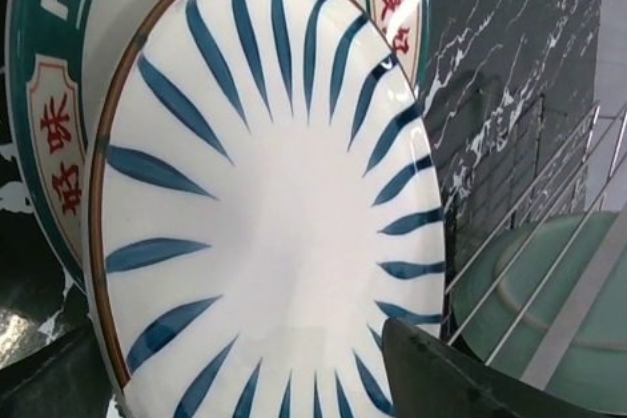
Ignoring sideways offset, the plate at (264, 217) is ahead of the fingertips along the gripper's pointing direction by 0.049 m.
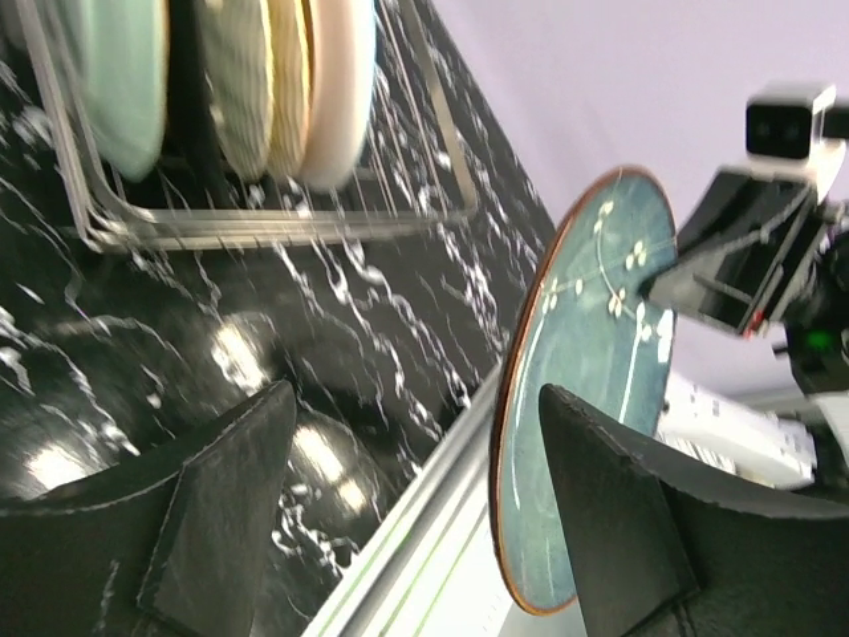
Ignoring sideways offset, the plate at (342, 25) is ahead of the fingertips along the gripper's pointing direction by 0.233 m.
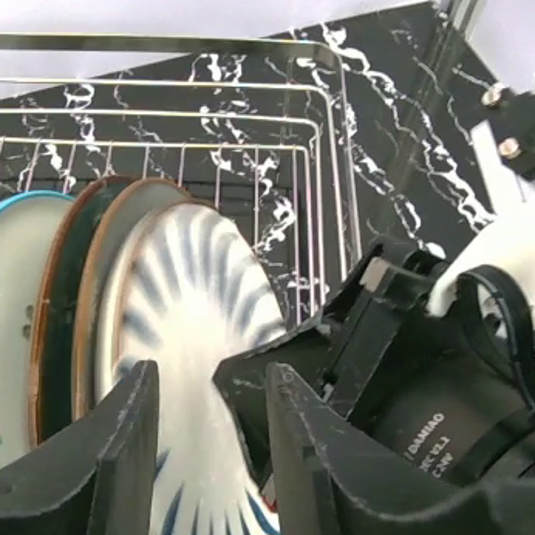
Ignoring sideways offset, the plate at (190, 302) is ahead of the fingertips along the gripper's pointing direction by 0.109 m.
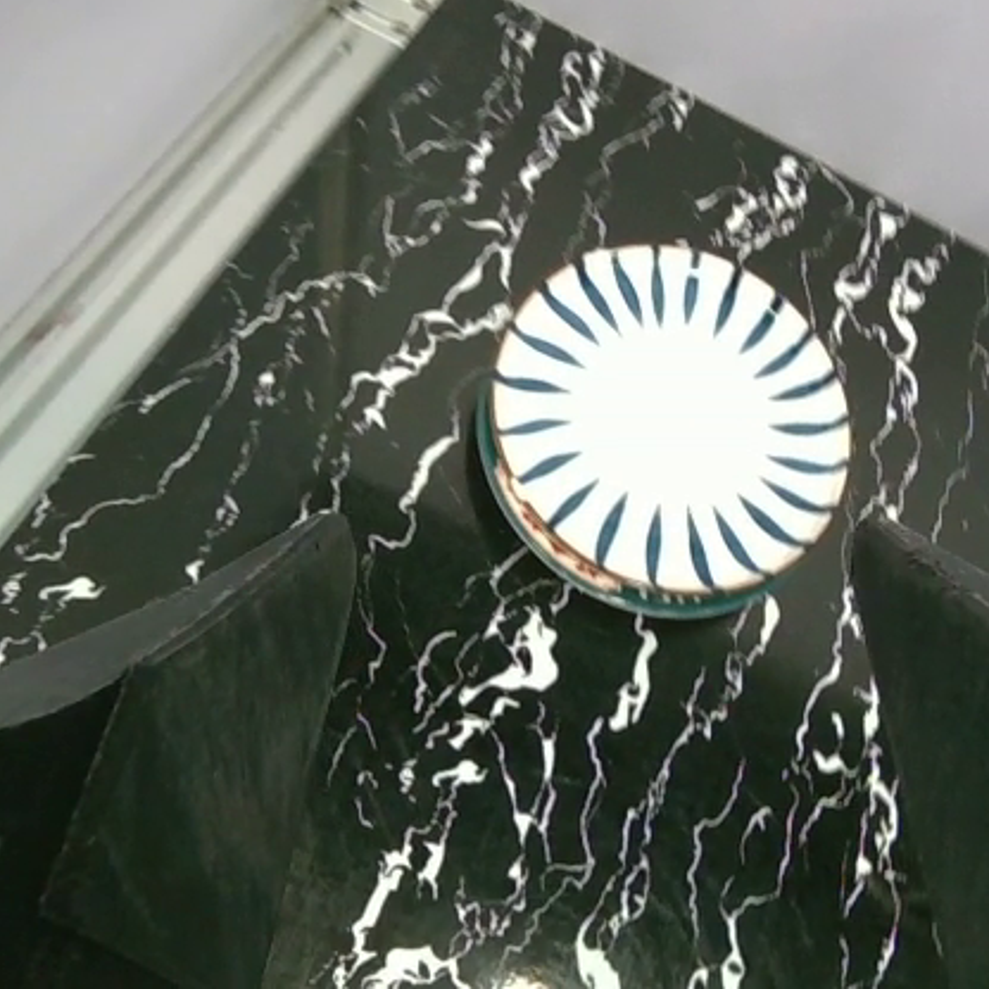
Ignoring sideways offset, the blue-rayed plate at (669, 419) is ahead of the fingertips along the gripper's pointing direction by 0.250 m.
